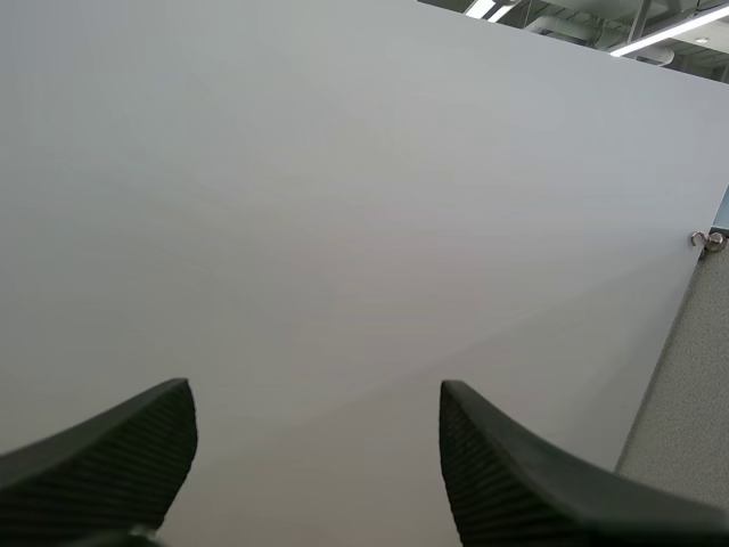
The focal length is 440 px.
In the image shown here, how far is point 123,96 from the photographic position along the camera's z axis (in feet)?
1.304

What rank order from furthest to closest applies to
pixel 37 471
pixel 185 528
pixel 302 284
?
pixel 185 528
pixel 302 284
pixel 37 471

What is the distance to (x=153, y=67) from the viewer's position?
39.1 centimetres

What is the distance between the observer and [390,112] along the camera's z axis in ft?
1.352

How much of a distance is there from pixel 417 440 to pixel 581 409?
7.84 inches

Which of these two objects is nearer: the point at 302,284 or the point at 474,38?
the point at 474,38

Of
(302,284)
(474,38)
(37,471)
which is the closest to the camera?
(37,471)

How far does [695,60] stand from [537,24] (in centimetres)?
160.7

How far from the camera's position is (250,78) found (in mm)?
397

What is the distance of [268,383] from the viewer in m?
0.490

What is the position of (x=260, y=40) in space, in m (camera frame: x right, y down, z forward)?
(-0.095, -0.211, 0.388)

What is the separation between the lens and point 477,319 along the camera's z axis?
18.96 inches

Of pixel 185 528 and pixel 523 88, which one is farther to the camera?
pixel 185 528

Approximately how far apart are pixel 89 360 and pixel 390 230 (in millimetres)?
351

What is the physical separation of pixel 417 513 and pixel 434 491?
3.9cm

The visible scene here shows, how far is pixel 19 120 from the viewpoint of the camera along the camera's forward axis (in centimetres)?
39.9

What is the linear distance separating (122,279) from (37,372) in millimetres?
147

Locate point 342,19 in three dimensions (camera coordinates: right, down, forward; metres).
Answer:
(-0.022, -0.228, 0.386)

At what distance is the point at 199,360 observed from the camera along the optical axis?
0.478m

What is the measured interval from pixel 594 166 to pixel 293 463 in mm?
464

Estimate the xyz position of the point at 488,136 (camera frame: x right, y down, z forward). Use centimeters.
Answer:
(11.7, -13.7, 42.5)

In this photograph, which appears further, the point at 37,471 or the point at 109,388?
the point at 109,388

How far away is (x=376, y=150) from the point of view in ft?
1.385
